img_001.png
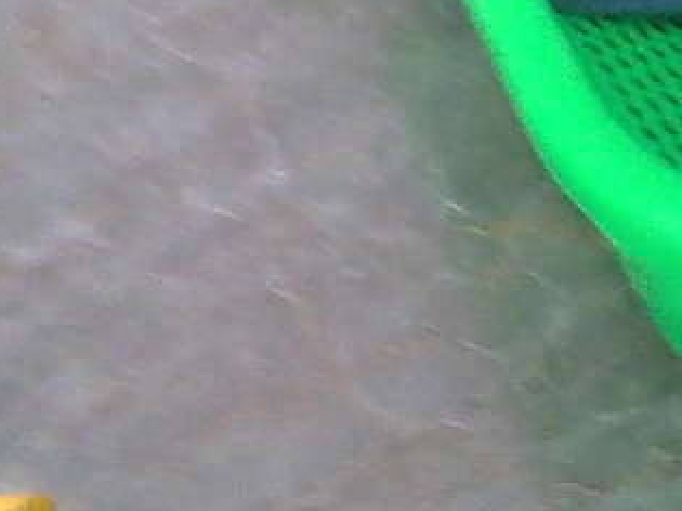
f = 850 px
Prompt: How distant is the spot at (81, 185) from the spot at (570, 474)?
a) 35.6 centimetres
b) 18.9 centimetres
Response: b

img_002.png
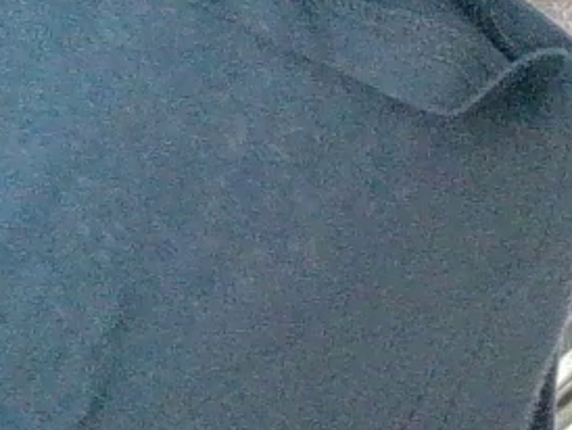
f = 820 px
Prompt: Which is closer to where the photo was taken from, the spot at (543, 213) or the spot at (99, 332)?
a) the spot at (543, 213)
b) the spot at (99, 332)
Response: a

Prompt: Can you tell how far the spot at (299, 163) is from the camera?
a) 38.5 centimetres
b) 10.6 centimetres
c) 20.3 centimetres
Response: c

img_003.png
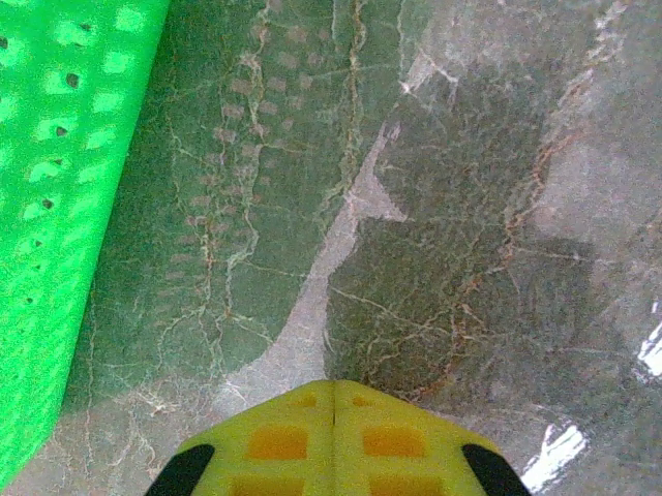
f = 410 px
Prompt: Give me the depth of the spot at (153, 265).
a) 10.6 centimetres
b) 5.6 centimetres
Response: a

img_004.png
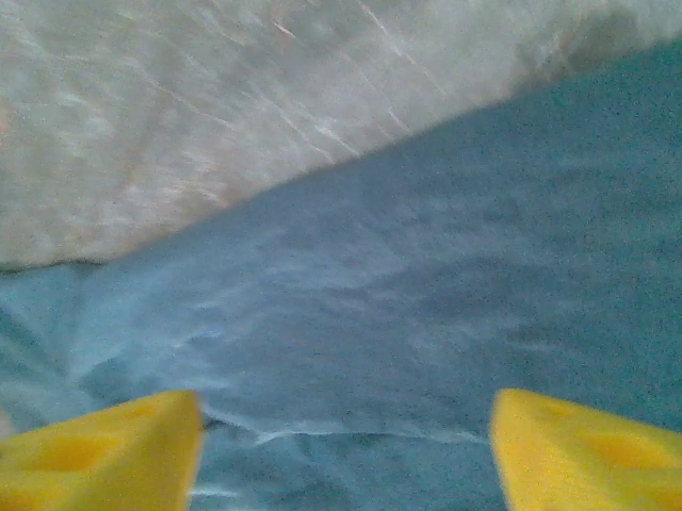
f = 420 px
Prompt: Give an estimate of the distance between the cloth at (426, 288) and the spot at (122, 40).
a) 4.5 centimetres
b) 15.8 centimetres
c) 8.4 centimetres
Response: b

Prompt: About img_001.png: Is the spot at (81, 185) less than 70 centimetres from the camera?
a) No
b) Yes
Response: b

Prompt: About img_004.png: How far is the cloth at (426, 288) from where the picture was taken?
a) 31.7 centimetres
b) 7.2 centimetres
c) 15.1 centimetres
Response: c

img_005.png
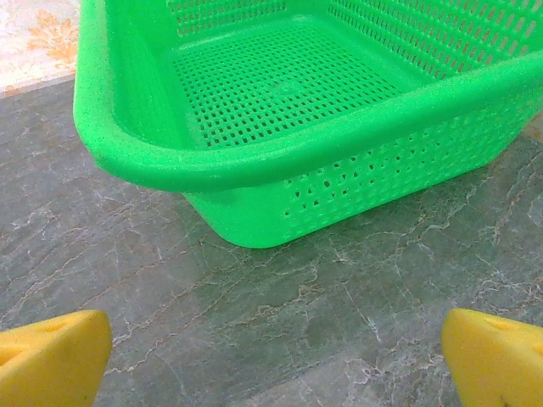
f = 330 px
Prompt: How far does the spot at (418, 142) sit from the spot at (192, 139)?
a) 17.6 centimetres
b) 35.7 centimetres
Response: a

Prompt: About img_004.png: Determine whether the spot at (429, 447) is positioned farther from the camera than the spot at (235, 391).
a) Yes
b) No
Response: b

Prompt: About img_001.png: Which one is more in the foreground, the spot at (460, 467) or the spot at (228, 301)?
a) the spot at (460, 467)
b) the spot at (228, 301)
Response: a

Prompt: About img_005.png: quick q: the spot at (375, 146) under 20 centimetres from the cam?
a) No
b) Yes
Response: b

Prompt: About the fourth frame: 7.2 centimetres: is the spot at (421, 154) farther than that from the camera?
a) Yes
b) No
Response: a

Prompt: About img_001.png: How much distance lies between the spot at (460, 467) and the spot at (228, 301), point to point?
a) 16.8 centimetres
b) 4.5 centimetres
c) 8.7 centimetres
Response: c

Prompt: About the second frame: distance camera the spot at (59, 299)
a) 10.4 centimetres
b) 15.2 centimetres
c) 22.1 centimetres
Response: c

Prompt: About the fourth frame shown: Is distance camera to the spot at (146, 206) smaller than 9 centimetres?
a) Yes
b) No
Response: b

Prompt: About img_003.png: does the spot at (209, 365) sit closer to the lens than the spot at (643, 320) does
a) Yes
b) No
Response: b

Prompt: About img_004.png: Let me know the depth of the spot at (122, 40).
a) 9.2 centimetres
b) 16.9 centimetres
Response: b

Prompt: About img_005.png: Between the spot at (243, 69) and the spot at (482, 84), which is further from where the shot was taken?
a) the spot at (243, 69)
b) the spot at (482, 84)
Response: a

